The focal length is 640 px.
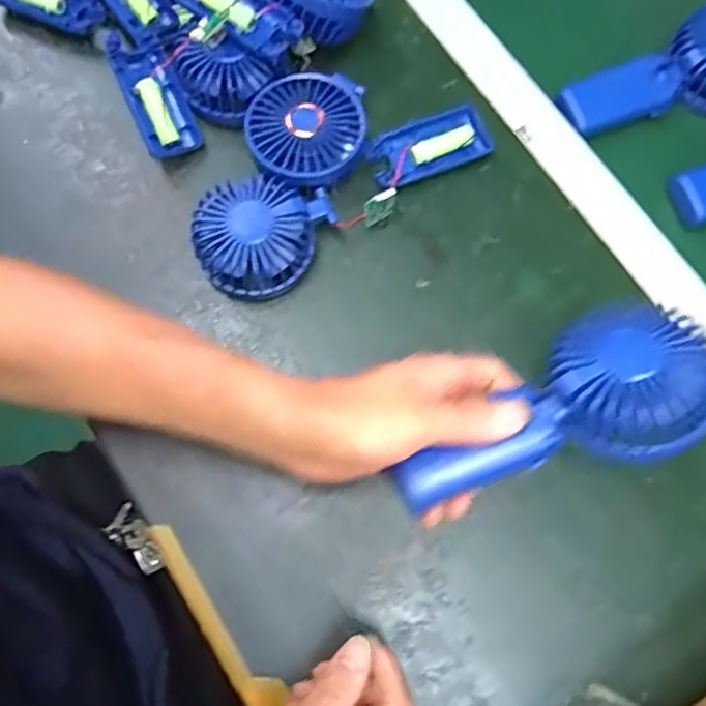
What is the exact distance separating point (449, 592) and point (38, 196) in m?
0.424

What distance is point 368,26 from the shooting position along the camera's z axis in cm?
52.8

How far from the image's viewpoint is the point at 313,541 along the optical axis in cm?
43.8

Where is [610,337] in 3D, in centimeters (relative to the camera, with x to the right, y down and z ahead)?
(14.1, -0.8, 35.1)

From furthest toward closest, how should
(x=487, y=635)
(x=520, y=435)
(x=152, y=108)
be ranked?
1. (x=152, y=108)
2. (x=487, y=635)
3. (x=520, y=435)

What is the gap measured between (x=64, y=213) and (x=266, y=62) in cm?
19.4

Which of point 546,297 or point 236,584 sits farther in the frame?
point 546,297

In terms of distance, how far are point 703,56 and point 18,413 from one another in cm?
66.0

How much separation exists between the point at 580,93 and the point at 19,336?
0.452 meters

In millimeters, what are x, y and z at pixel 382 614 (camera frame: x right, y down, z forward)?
(20, 173, 424)

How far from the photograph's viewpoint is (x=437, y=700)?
0.409 m

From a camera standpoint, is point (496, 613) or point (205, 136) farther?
point (205, 136)

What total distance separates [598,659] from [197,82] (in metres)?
0.494

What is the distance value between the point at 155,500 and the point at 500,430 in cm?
23.9

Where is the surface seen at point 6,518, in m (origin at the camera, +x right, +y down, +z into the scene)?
(-0.263, 0.125, 0.487)

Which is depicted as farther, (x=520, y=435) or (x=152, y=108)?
(x=152, y=108)

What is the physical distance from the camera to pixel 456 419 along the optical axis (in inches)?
13.29

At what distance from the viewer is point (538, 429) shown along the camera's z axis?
0.344 m

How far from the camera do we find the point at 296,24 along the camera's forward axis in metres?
0.480

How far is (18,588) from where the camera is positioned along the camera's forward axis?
0.474 m

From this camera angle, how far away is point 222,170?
50.4 centimetres

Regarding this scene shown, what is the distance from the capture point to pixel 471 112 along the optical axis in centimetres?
50.7

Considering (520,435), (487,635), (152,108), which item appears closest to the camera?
(520,435)
